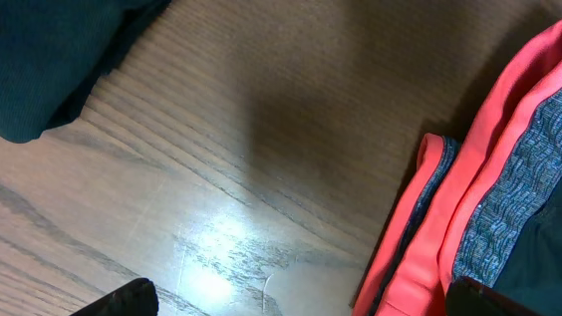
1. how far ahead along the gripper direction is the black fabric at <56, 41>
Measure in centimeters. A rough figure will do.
Approx. 8 cm
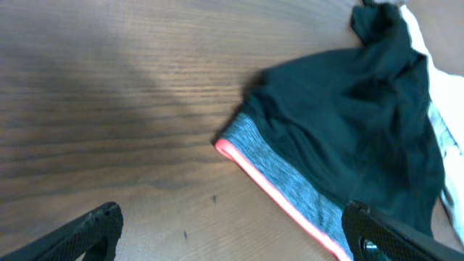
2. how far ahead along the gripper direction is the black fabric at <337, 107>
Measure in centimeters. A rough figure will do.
Approx. 23 cm
